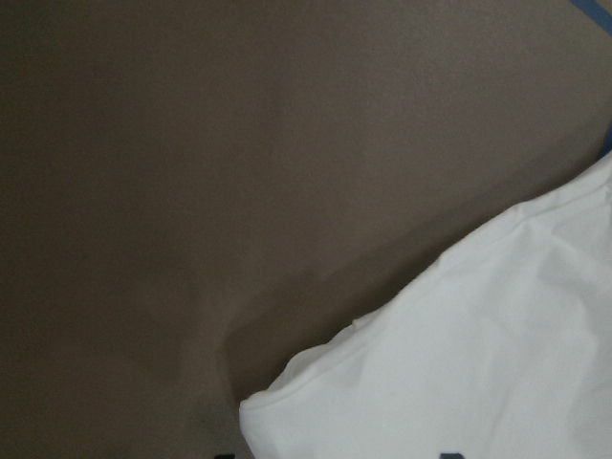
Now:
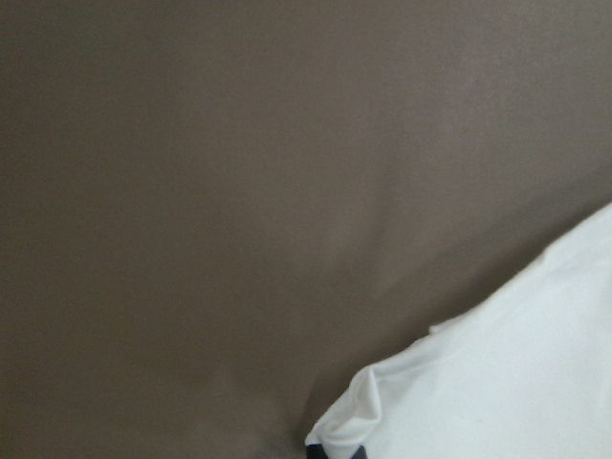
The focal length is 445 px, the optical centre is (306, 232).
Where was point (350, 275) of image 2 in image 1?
[287, 275]
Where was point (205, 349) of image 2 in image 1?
[162, 338]
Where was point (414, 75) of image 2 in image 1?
[345, 107]
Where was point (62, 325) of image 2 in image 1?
[35, 320]
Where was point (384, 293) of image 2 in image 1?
[315, 289]
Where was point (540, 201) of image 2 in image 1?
[443, 214]
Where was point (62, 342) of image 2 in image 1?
[35, 335]
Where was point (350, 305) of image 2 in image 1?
[286, 300]
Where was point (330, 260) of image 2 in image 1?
[270, 263]
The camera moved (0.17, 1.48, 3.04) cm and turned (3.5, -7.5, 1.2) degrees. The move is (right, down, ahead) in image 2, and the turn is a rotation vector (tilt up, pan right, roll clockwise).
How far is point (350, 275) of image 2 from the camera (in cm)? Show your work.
In image 1: (287, 275)
Lens distortion: small
Corrected for the turn = (287, 275) rotated by (-3.5, 7.5, -1.2) degrees = (347, 303)
Parallax in y = 303 - 275 = 28 px
Pixels from centre = 303 - 232 = 71 px
Depth = (focal length * move down - pixels from centre * move ahead) / parallax = (445 * 1.48 - 71 * 3.04) / 28 = (658.6 - 215.84) / 28 = 442.76 / 28 = 15.8 cm
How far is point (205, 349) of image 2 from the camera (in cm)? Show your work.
In image 1: (162, 338)
Lens distortion: small
Corrected for the turn = (162, 338) rotated by (-3.5, 7.5, -1.2) degrees = (225, 366)
Parallax in x = 225 - 205 = 20 px
Pixels from centre = 225 - 306 = -81 px
Depth = (focal length * move right - pixels from centre * move ahead) / parallax = (445 * 0.17 - (-81) * 3.04) / 20 = (75.65 - (-246.24)) / 20 = 321.89 / 20 = 16.1 cm
